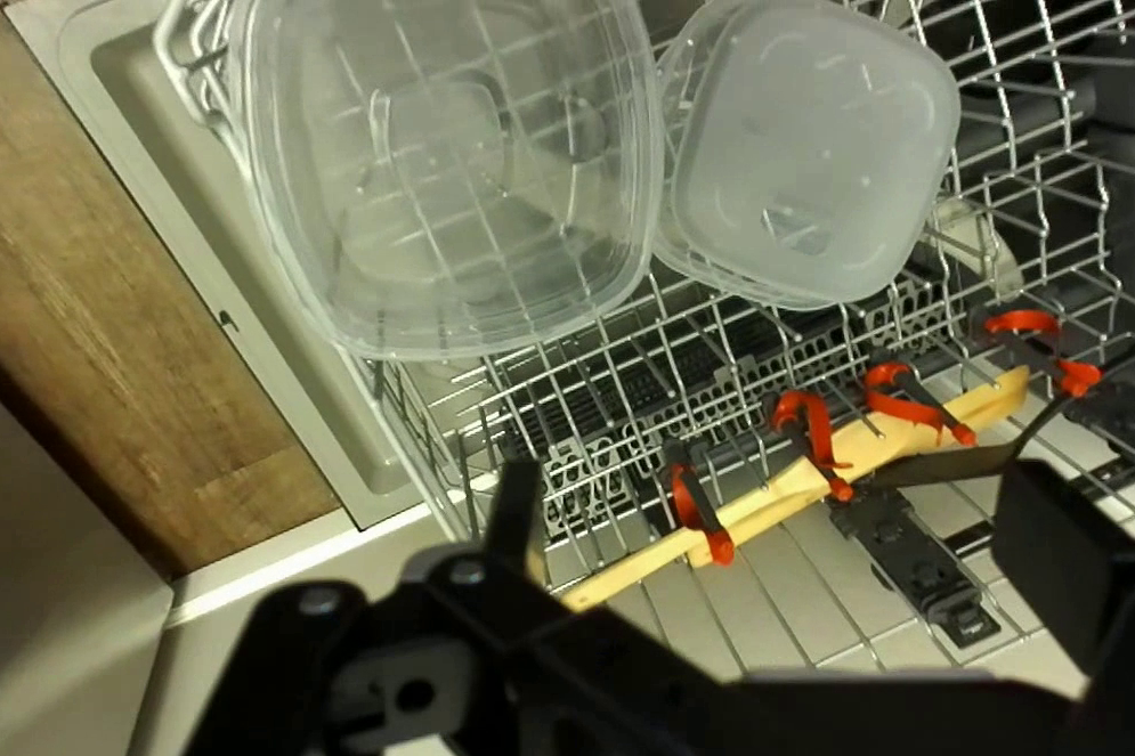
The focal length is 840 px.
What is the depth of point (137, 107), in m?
0.719
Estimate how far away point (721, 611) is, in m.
0.624
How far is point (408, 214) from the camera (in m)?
0.472
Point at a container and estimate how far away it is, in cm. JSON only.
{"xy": [454, 149], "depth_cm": 46.7}
